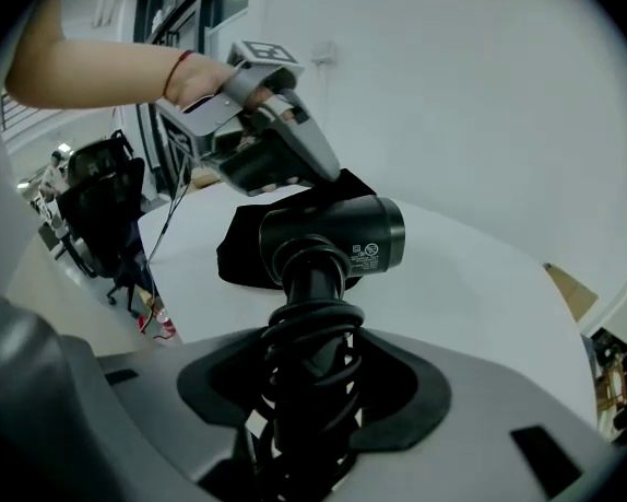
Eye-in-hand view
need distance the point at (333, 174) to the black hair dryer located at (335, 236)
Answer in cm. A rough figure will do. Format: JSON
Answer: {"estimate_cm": 8}
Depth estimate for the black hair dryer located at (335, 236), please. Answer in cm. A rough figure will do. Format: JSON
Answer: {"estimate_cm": 13}
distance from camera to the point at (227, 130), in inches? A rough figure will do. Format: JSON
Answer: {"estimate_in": 4}
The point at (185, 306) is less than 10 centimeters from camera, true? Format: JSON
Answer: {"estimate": false}
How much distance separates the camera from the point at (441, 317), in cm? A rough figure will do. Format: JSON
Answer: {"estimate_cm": 17}
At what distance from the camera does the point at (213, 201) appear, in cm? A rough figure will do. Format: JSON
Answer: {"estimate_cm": 46}
